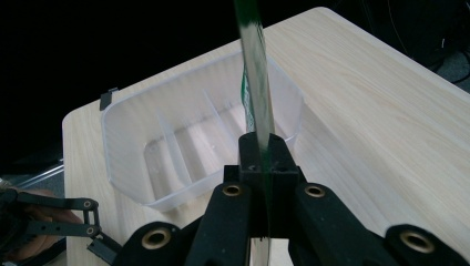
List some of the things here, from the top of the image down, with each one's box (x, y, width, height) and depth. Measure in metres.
clear plastic bin: [102, 52, 201, 160], 0.367 m
black clip: [100, 88, 19, 23], 0.466 m

